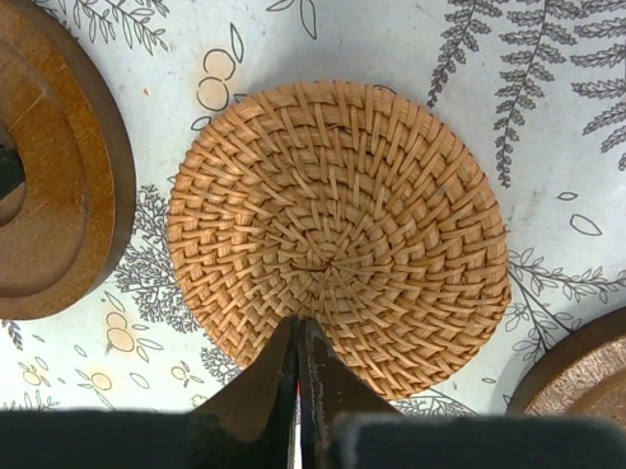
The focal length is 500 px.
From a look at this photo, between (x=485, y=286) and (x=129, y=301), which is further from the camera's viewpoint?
(x=129, y=301)

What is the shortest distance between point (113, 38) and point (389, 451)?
0.142m

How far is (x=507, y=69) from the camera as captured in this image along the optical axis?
120 millimetres

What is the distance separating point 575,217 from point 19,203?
0.538 feet

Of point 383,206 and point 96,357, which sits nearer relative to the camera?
point 383,206

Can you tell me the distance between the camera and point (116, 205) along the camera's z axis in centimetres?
14.7

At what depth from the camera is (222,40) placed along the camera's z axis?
0.437 feet

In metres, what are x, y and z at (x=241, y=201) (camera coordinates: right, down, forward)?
(-0.020, -0.009, 0.140)

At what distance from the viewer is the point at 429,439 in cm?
3.2

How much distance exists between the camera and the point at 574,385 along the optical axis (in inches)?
5.20

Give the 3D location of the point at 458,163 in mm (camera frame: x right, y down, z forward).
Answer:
(35, -17, 124)

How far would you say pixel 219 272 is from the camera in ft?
0.491

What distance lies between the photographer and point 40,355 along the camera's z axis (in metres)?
0.190

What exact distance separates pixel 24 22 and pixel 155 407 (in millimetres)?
134

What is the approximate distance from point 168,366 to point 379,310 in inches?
3.28

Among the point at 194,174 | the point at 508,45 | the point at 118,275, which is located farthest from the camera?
the point at 118,275

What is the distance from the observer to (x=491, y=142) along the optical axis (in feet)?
0.415

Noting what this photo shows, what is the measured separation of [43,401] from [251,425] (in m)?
0.170

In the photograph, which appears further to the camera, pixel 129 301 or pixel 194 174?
pixel 129 301

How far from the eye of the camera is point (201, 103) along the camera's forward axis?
140 mm

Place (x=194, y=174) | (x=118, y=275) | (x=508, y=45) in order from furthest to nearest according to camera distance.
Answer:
1. (x=118, y=275)
2. (x=194, y=174)
3. (x=508, y=45)

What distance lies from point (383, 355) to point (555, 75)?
3.36 inches

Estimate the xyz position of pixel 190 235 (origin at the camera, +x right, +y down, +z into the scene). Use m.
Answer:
(-0.037, 0.000, 0.148)
